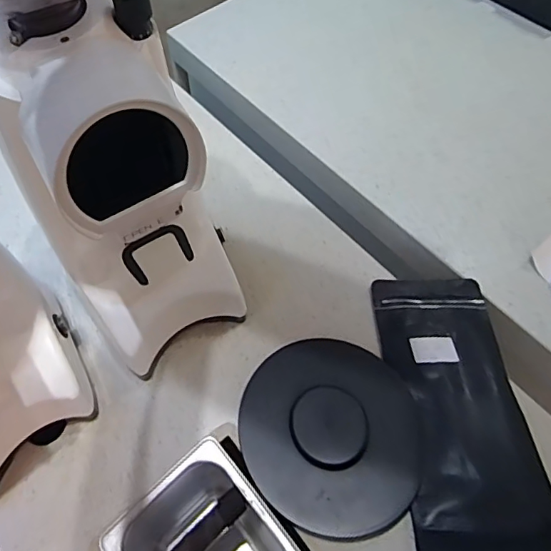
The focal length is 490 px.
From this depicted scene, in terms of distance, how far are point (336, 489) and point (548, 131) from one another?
0.628m

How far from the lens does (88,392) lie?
0.585m

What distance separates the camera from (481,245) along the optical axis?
2.383 ft

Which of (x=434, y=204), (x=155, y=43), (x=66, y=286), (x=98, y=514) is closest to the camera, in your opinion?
(x=155, y=43)

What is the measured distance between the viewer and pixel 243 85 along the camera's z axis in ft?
2.773

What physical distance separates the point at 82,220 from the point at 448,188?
22.74 inches

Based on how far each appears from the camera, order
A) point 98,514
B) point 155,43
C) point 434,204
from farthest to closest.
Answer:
1. point 434,204
2. point 98,514
3. point 155,43

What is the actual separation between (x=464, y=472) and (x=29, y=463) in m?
0.475

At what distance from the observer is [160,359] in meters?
0.643

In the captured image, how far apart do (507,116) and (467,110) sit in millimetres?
60

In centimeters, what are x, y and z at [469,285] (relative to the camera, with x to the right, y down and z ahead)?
(24.2, 0.5, 68.4)

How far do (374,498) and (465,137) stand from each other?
538mm

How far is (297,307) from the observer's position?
0.681 m

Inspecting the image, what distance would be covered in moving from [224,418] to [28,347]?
0.242 meters

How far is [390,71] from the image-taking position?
852 millimetres

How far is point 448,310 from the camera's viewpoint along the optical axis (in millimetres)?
660

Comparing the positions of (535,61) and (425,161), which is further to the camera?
(535,61)

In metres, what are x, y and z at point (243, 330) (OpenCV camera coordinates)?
(-0.045, 0.067, 0.661)

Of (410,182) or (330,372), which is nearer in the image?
(330,372)

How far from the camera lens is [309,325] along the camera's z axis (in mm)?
670

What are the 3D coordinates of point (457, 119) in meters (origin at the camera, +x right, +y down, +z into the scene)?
(0.292, -0.257, 0.814)

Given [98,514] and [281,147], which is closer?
[98,514]

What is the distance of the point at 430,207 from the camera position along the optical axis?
0.751m
